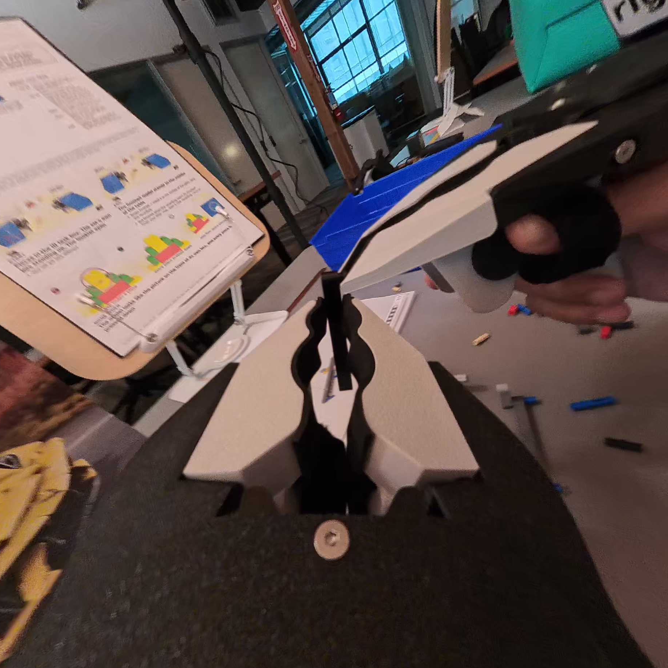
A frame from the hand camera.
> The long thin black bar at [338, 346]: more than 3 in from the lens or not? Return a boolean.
true
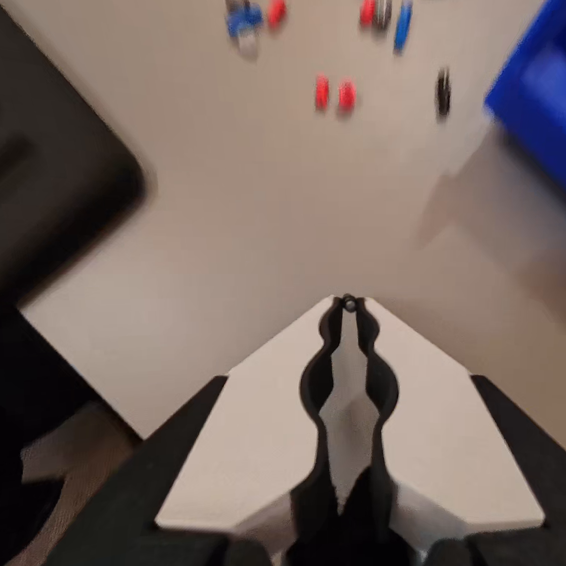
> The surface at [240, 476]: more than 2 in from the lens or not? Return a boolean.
true
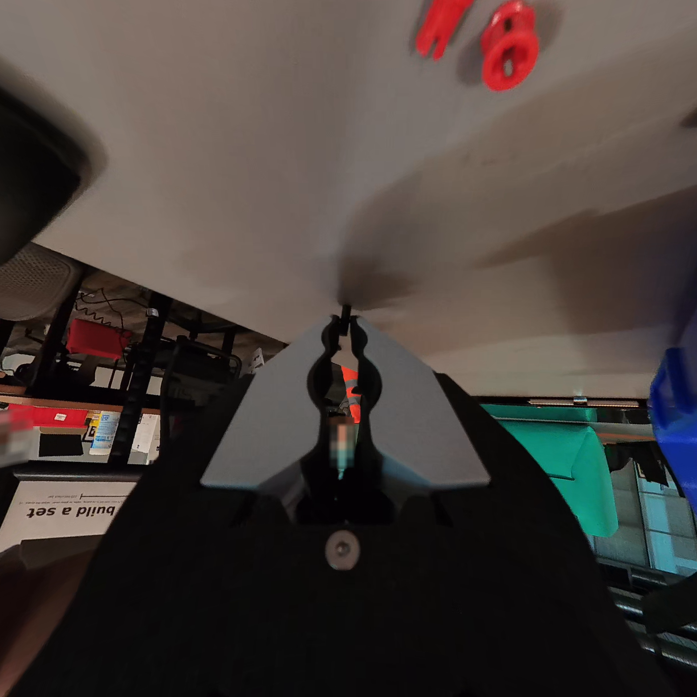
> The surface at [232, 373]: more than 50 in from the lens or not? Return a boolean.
true
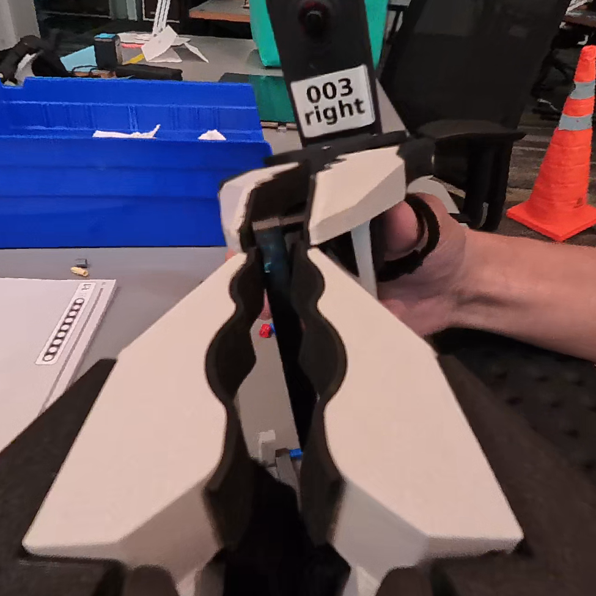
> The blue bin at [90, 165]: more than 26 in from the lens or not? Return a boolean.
false
